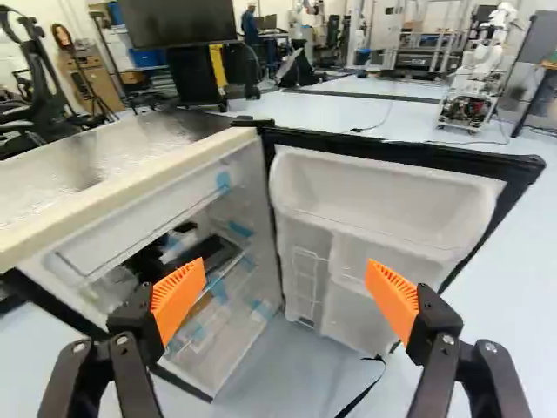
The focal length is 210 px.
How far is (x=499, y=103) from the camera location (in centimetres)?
252.5

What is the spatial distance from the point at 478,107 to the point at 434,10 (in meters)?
4.504

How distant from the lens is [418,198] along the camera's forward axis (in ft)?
1.234

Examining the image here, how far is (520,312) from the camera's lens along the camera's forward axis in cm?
88.4

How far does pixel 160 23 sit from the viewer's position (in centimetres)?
278.9

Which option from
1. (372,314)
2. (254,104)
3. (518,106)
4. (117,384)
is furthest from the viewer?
(254,104)

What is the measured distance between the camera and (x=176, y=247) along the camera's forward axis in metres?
0.698

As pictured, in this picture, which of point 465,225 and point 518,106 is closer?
point 465,225

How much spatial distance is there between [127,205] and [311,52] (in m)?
8.327

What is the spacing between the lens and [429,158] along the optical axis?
13.16 inches

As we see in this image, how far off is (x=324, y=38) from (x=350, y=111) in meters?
5.567

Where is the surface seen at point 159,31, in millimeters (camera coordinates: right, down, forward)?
(-1820, -2654, 2860)

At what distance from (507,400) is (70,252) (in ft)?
1.359

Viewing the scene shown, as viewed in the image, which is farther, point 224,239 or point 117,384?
point 224,239

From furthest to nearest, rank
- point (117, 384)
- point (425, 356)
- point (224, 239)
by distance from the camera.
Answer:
1. point (224, 239)
2. point (425, 356)
3. point (117, 384)

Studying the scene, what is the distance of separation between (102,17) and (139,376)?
15.674 feet

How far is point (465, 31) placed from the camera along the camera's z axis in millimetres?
4490

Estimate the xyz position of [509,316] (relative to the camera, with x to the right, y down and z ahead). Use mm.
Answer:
(966, 427, 875)

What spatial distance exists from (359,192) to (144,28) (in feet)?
13.556

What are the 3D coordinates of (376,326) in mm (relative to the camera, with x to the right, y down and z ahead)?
(262, 321, 612)

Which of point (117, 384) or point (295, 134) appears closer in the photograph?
point (117, 384)

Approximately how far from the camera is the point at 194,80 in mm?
3449

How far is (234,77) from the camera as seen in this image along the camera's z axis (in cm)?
405.6
